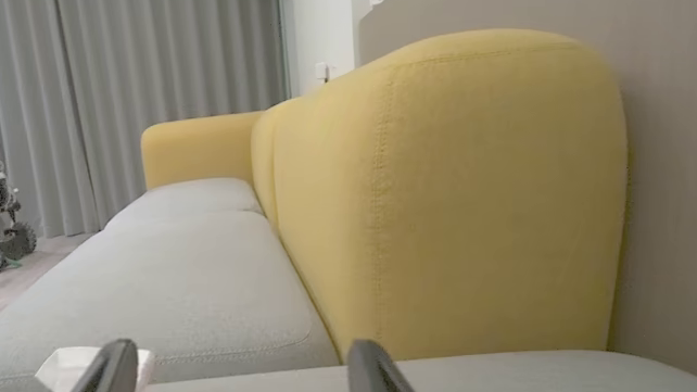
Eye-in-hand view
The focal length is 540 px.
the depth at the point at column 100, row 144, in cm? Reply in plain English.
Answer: The distance between the lens and the point at column 100, row 144 is 352.0 cm.
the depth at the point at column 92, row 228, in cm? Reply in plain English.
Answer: The distance between the lens and the point at column 92, row 228 is 353.4 cm.
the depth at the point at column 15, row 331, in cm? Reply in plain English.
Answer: The distance between the lens and the point at column 15, row 331 is 69.2 cm.
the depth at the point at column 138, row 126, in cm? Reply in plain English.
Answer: The distance between the lens and the point at column 138, row 126 is 356.7 cm.
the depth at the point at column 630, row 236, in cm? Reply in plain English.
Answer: The distance between the lens and the point at column 630, row 236 is 70.2 cm.
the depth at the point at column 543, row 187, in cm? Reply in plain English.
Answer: The distance between the lens and the point at column 543, row 187 is 65.4 cm.
